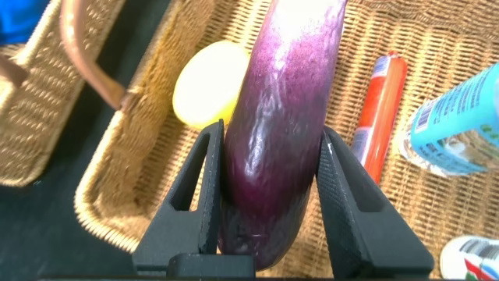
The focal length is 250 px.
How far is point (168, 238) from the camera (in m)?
0.071
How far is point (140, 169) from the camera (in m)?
0.238
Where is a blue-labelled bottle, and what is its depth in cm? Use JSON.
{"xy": [461, 117], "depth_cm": 15.9}
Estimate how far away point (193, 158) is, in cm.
10.0
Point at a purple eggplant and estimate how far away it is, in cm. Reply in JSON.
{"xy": [284, 117], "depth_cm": 9.7}
